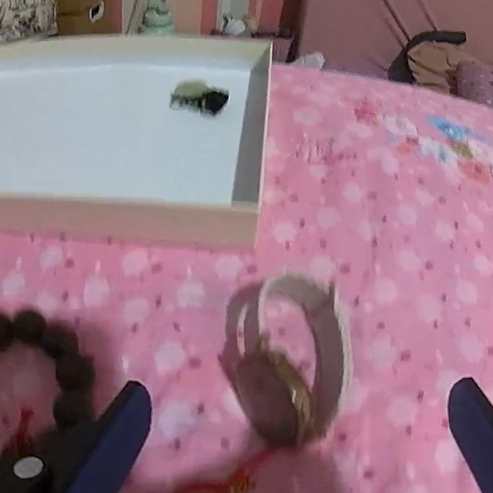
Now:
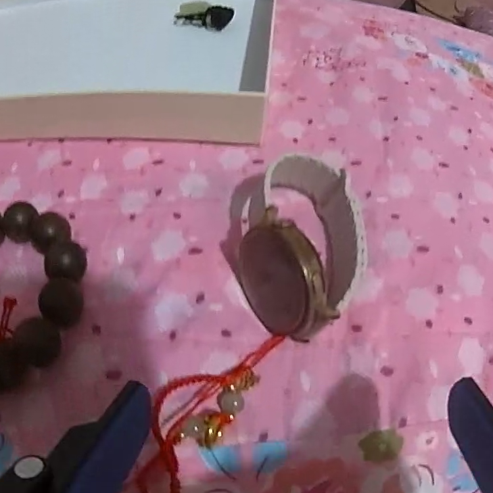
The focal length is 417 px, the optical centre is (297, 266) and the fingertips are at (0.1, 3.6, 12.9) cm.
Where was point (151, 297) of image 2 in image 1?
[156, 407]
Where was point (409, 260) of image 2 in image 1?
[392, 370]
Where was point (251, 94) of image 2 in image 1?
[244, 208]
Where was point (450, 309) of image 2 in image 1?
[429, 414]
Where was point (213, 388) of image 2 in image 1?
out of view
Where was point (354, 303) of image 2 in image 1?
[340, 414]
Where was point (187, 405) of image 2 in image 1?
out of view
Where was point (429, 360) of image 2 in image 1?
[408, 464]
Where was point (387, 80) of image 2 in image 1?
[377, 174]
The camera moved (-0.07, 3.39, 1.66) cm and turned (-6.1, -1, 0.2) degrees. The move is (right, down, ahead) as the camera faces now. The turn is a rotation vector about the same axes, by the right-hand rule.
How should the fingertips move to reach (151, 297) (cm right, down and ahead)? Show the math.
Same point in image 1: (156, 407)
Lens distortion: too large to triangulate
Estimated depth ≈ 17.0 cm
Right of the camera ≈ -6.2 cm
Down from the camera ≈ 1.3 cm
From the fingertips = (right, down, depth) − fingertips = (-6.2, 1.3, 17.0) − (0.1, 3.6, 12.9) = (-6.3, -2.3, 4.1) cm
Between the fingers? no
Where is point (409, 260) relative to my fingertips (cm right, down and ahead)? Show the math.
Same point in image 1: (392, 370)
Lens distortion: small
Corrected for the turn = (392, 370) rotated by (6.1, 1, -0.2) degrees = (398, 324)
Parallax in y = 324 − 260 = 64 px
Pixels from centre = 324 − 266 = 58 px
Depth = (focal length × move down − pixels from centre × move ahead) / parallax = (417 × 3.39 − 58 × 1.66) / 64 = (1413.63 − 96.28) / 64 = 1317.35 / 64 = 20.6 cm
Right of the camera ≈ 5.7 cm
Down from the camera ≈ -0.3 cm
From the fingertips = (right, down, depth) − fingertips = (5.7, -0.3, 20.6) − (0.1, 3.6, 12.9) = (5.6, -3.9, 7.7) cm
Between the fingers? no
